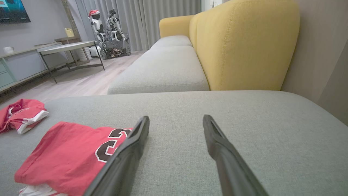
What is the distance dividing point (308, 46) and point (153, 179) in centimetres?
68.6

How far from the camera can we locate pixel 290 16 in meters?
0.459

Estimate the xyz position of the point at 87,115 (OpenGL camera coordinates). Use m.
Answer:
(-0.267, -0.021, -0.412)

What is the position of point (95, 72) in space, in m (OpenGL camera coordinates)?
(-1.343, 0.630, -2.273)

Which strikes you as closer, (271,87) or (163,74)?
(271,87)

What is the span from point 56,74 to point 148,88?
8.955ft

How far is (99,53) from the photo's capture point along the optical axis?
122.75 inches

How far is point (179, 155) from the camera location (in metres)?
0.266

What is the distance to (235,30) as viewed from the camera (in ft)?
1.631

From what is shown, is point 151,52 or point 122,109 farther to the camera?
point 151,52

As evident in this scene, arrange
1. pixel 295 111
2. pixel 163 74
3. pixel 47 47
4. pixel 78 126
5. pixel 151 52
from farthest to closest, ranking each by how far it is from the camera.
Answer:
pixel 47 47, pixel 151 52, pixel 163 74, pixel 295 111, pixel 78 126

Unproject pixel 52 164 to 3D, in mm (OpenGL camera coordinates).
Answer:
(-219, -99, -233)

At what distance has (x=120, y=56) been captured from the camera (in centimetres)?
320.1

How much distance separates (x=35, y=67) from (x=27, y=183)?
2.652 m

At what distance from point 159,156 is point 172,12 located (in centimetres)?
389.5

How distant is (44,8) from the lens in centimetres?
232.1

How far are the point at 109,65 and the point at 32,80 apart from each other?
4.332ft

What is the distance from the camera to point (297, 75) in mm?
531

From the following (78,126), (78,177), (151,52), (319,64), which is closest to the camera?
(78,177)

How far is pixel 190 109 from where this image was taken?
389 mm

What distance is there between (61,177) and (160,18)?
3942 mm

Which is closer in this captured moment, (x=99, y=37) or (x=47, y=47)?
(x=47, y=47)

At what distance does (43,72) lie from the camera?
81.37 inches
